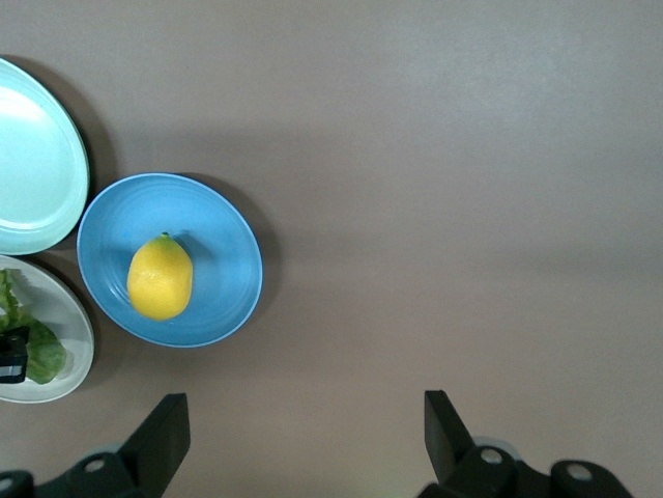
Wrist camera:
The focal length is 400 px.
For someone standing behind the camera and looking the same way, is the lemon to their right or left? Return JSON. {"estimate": "left"}
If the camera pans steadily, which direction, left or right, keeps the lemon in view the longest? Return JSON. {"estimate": "left"}
